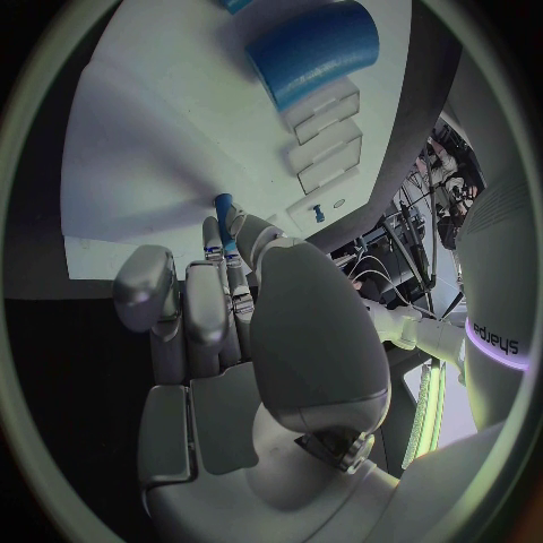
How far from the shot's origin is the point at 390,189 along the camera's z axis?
28.0 centimetres

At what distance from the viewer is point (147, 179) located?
0.083 m

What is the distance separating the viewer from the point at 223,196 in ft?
0.411

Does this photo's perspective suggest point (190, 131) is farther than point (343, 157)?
No

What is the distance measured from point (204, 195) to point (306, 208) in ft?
0.469

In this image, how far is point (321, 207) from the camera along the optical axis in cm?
22.6

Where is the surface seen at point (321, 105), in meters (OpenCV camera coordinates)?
(0.038, -0.091, 0.077)

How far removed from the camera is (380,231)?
1198 millimetres

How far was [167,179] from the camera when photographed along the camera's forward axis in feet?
0.308

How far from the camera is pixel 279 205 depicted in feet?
0.630

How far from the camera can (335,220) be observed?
309 mm

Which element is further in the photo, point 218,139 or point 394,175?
point 394,175

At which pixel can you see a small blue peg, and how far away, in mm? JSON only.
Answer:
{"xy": [225, 206], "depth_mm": 123}

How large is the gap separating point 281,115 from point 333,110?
0.126ft

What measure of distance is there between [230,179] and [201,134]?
0.046m

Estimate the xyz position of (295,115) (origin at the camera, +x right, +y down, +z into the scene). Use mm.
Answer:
(20, -87, 85)

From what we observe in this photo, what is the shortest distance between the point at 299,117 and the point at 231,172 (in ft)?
0.215

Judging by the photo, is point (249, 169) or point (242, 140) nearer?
point (242, 140)
